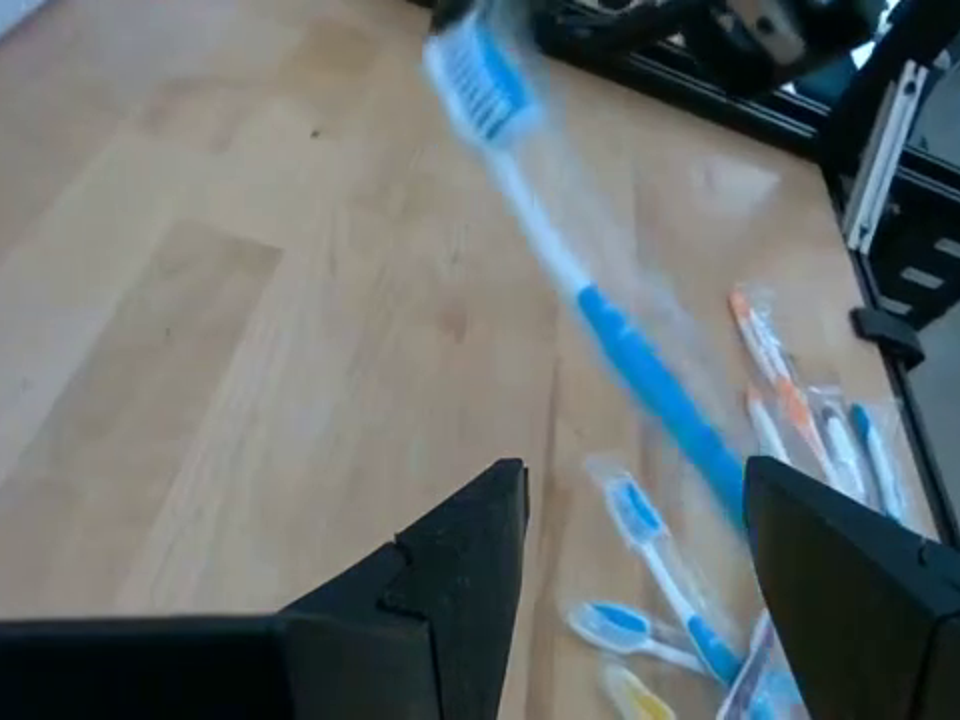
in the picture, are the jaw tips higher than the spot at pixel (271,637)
Yes.
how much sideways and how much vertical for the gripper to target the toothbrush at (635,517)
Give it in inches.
The offset is 0.7 inches right and 4.2 inches down.
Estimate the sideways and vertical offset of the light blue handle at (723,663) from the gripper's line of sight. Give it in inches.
That's 2.1 inches right and 5.9 inches down.
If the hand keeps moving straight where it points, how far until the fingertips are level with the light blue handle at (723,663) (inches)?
4.4 inches in the pointing direction.
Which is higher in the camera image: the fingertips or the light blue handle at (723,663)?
In the camera image, the fingertips appear higher than the light blue handle at (723,663).
